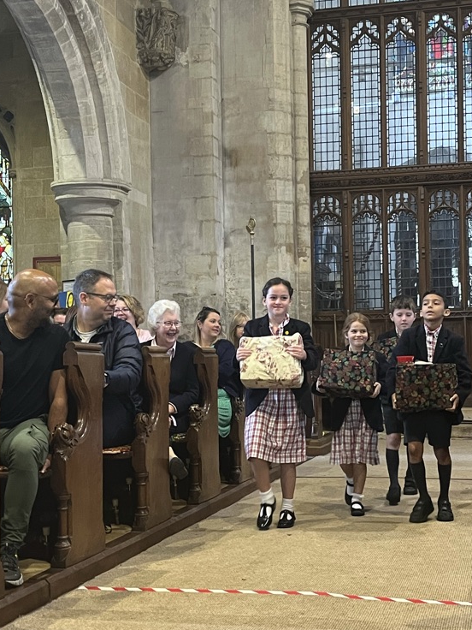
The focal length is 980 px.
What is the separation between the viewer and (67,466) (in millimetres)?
4255

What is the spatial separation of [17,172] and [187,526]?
9128 millimetres

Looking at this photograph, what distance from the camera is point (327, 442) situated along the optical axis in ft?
33.0

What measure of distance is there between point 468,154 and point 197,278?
4.03 metres

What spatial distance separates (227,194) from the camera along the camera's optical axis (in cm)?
1330

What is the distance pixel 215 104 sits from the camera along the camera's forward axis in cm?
1310

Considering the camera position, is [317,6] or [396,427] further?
[317,6]

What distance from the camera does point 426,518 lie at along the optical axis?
5.64 metres

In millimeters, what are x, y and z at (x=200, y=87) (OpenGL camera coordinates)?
(-464, 2974, -12932)

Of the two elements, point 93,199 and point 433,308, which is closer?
point 433,308

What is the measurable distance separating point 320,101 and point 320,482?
302 inches

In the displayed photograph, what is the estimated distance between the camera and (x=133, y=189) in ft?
40.8

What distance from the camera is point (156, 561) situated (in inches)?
185

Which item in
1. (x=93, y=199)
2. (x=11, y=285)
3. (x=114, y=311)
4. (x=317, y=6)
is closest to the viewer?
(x=11, y=285)

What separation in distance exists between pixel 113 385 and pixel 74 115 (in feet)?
23.3

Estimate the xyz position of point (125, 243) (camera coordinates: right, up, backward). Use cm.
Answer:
(-134, 86, -1194)

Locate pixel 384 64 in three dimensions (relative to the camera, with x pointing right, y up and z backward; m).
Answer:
(2.05, 3.46, -13.57)

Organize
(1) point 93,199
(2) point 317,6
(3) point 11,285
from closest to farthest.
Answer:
(3) point 11,285, (1) point 93,199, (2) point 317,6

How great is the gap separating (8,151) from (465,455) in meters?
8.01

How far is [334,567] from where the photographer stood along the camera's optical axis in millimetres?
4529

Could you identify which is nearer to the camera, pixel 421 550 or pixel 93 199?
pixel 421 550

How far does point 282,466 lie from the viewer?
568 cm

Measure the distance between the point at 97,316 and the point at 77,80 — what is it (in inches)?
265
